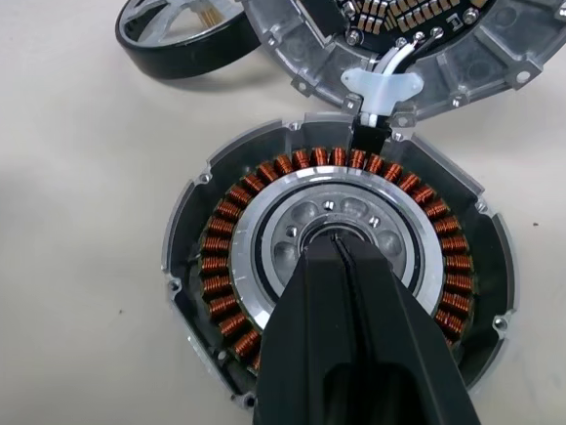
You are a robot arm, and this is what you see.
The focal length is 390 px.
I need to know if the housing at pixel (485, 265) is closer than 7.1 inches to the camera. yes
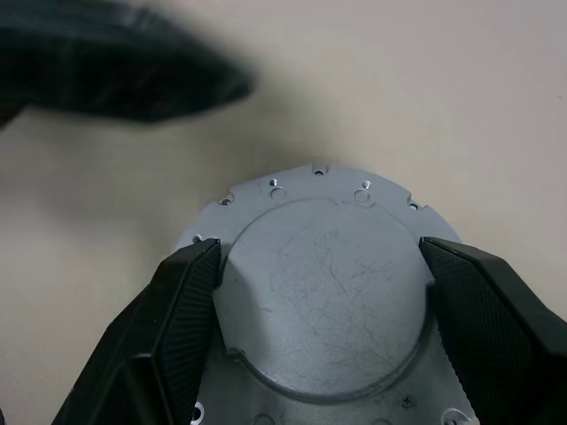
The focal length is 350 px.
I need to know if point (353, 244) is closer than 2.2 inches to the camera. no
